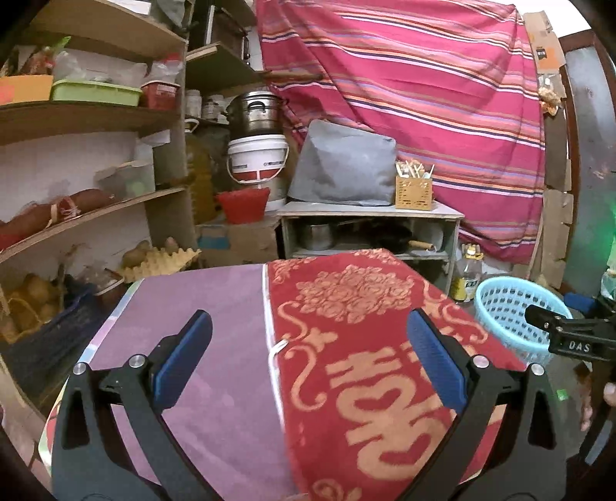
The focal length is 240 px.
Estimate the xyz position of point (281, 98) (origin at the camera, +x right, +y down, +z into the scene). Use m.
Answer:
(-0.130, -0.728, 1.017)

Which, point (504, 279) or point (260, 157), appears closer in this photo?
point (504, 279)

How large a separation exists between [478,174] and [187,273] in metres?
1.452

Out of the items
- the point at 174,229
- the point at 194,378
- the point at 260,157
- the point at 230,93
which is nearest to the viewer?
the point at 194,378

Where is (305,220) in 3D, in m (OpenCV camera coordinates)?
(-0.009, -0.112, 1.077)

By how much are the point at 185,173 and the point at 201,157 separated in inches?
8.70

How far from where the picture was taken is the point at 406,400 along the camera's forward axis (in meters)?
0.217

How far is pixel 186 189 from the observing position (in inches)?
32.35

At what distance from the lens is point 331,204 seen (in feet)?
3.446

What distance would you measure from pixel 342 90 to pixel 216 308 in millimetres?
1197

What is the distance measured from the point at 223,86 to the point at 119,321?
1.307m

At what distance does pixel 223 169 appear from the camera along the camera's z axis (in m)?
1.156

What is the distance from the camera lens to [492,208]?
1103mm

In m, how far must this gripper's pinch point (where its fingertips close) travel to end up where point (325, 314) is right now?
0.287

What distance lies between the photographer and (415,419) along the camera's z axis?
0.188 meters

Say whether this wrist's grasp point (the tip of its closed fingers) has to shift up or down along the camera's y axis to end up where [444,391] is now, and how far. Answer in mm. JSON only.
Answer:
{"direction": "down", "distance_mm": 19}

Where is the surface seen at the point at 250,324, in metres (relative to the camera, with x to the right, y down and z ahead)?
(-0.097, 0.134, 0.381)

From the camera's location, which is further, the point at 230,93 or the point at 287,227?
the point at 230,93

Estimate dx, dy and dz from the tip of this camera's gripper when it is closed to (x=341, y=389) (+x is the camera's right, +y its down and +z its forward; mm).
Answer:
(40, 138, 116)

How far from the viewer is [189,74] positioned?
79.7 centimetres

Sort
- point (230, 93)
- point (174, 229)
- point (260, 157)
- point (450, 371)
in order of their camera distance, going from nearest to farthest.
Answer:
point (450, 371) → point (174, 229) → point (260, 157) → point (230, 93)

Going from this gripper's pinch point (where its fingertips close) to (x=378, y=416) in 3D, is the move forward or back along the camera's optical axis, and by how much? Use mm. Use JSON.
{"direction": "forward", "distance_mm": 73}

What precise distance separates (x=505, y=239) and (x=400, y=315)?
138.2 centimetres

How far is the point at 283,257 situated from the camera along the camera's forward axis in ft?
3.395

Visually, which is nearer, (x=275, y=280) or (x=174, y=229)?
(x=275, y=280)

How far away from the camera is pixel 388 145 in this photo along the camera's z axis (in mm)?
880

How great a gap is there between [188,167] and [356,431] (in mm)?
1048
